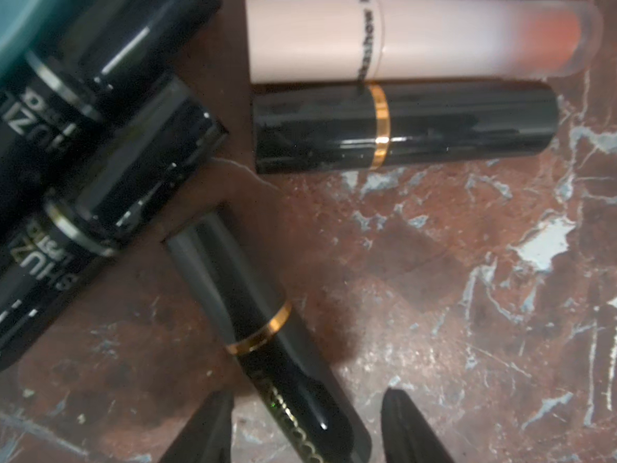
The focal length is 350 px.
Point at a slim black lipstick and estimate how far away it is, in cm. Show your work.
Pixel: (267, 343)
Edge pixels: (242, 372), (307, 329)
Size in pixels = √((307 − 242)² + (372 − 329)²) = 78 px
Actual size ≈ 1.9 cm
Distance = focal length × actual size / size in pixels = 350 × 1.9 / 78 = 8.5 cm
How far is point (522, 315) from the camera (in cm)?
12.0
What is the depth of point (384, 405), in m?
0.10
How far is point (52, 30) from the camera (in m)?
0.07
